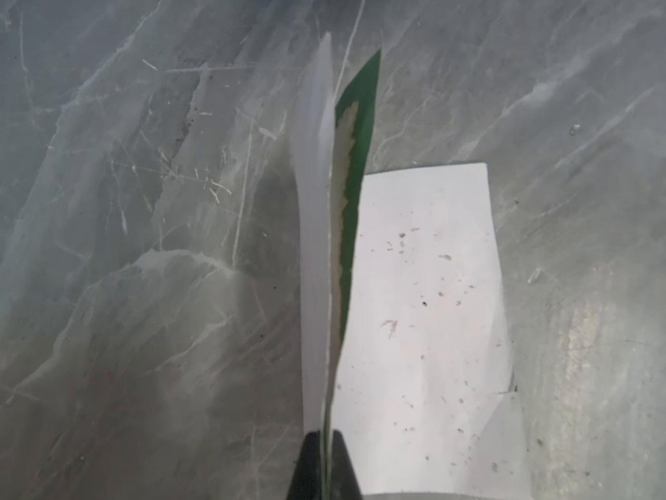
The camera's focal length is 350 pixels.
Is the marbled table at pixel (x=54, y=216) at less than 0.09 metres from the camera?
No.
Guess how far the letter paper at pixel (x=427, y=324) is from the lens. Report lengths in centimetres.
15 centimetres.
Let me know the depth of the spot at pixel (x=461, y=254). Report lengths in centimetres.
15 centimetres.
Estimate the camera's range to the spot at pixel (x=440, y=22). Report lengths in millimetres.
175 millimetres.
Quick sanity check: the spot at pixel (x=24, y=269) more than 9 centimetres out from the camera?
Yes.
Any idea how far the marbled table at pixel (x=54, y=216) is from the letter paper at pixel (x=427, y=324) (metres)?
0.20 metres.
